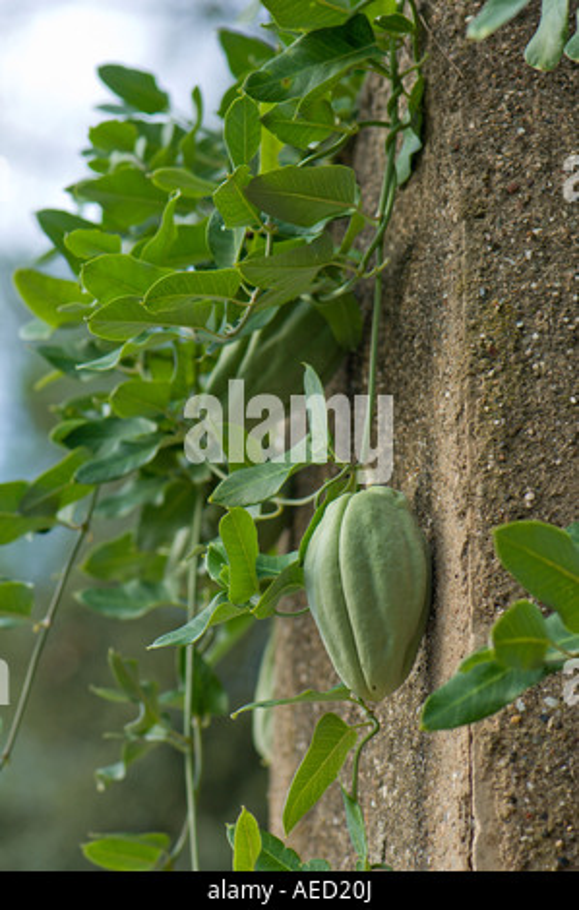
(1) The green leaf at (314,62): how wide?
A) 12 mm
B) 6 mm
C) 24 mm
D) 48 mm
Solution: C
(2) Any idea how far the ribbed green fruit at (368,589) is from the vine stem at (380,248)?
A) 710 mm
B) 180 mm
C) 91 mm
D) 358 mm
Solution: B
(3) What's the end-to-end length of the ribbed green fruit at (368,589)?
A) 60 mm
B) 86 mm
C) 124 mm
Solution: B
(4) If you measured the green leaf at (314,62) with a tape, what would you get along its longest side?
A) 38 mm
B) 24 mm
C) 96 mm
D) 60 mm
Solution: D
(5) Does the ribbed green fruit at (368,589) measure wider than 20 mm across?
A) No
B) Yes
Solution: B
